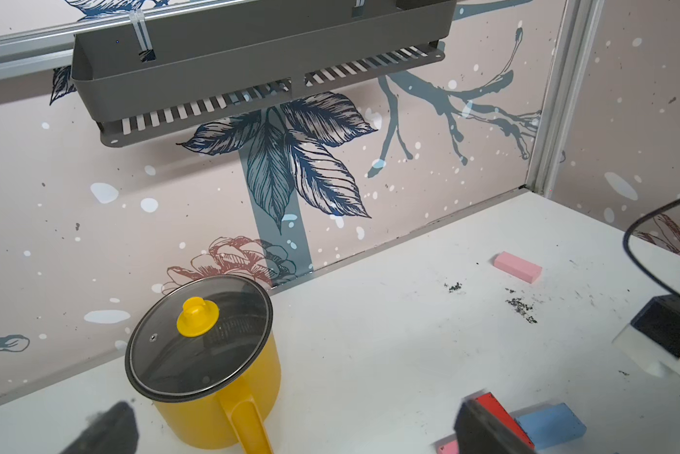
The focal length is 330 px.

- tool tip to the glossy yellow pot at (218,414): 11.3 inches
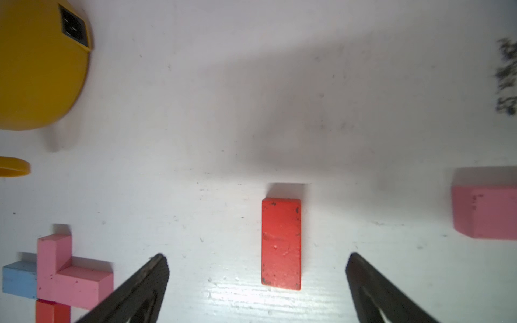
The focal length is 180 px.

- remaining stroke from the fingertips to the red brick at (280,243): 1.3 inches
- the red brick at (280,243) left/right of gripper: Right
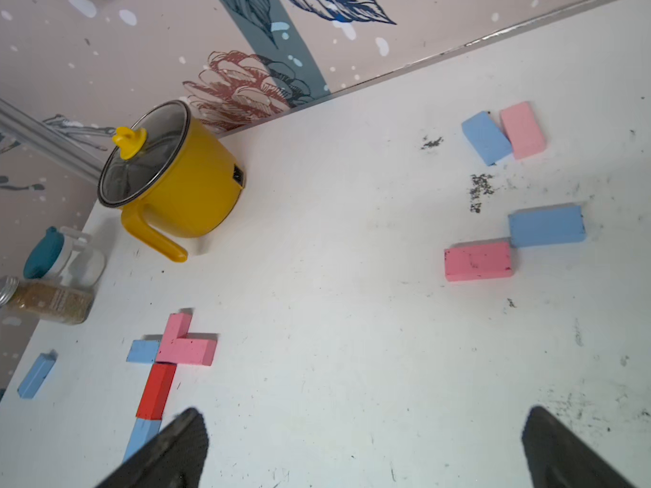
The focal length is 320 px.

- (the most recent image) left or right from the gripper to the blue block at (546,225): Right
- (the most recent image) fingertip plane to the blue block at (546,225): 8.2 inches
